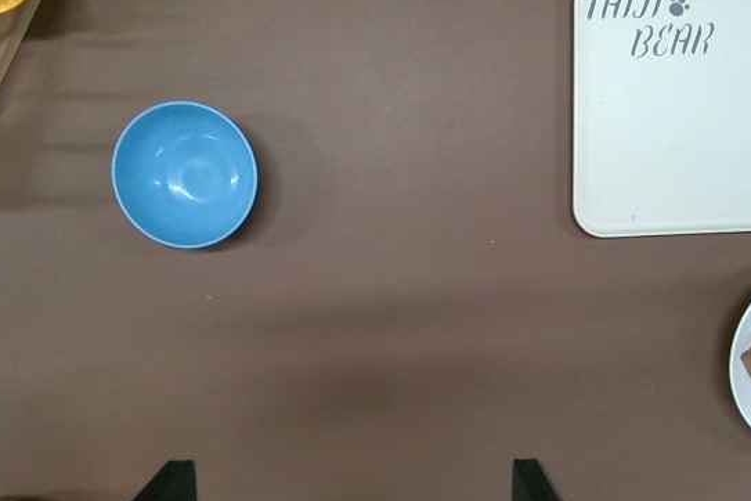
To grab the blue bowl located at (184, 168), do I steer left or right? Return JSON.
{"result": "left"}
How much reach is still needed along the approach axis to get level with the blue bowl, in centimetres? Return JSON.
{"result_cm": 37.7}
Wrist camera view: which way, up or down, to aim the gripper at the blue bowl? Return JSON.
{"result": "up"}
